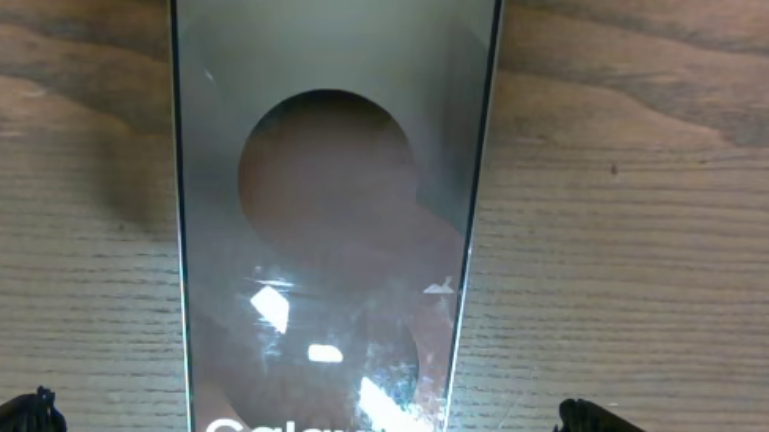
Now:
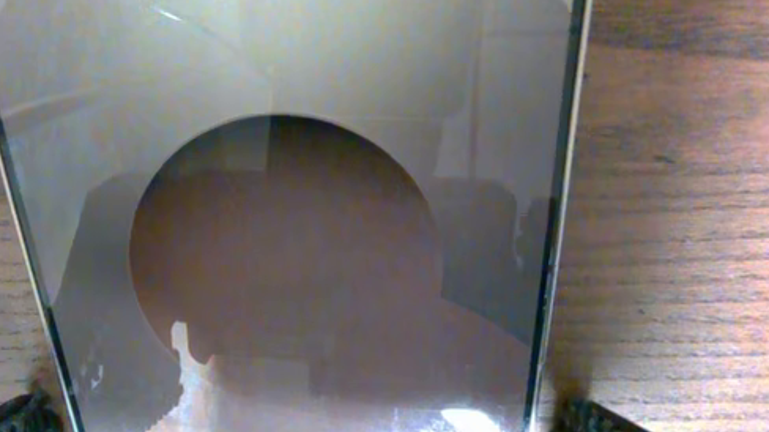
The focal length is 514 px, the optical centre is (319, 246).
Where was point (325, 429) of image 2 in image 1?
[340, 290]
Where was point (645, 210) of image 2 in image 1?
[533, 167]
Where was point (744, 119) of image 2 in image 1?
[586, 118]
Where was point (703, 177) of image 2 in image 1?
[565, 150]
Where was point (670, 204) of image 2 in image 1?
[546, 164]
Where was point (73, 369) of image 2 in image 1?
[191, 239]
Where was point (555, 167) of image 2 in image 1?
[481, 134]
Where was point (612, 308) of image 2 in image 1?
[514, 227]
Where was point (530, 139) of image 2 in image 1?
[467, 116]
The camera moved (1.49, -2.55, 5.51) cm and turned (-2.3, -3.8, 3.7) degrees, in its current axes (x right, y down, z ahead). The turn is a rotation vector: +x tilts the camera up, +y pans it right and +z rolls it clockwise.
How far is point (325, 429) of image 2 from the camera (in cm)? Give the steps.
Same point in image 1: (340, 290)
Lens distortion: small
Without the rotation = (340, 290) rotated by (2.3, 3.8, -3.7) degrees = (376, 267)
Shift in y = 267 - 429 = -162 px
Pixels from centre = 267 - 246 = 21 px
Depth = (focal length * move down - pixels from centre * move ahead) / shift = (514 * (-2.55) - 21 * 5.51) / (-162) = (-1310.7 - 115.71) / (-162) = -1426.41 / (-162) = 8.8 cm
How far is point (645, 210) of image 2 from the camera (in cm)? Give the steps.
Same point in image 1: (533, 167)
Lens distortion: small
Without the rotation = (533, 167) rotated by (2.3, 3.8, -3.7) degrees = (570, 128)
Shift in y = 128 - 210 = -82 px
Pixels from centre = 128 - 246 = -118 px
Depth = (focal length * move down - pixels from centre * move ahead) / shift = (514 * (-2.55) - (-118) * 5.51) / (-82) = (-1310.7 - (-650.18)) / (-82) = -660.52 / (-82) = 8.1 cm
